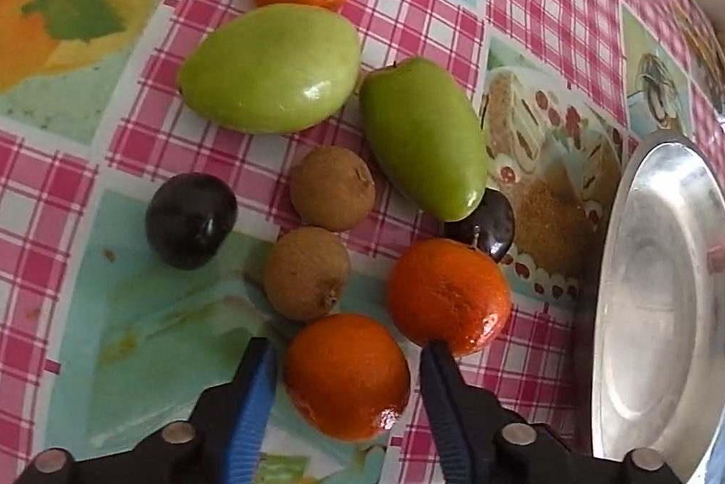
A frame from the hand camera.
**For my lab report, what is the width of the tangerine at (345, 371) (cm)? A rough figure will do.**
approximately 3 centimetres

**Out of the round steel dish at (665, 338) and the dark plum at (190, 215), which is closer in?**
the dark plum

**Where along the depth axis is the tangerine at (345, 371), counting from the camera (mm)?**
approximately 110 millimetres

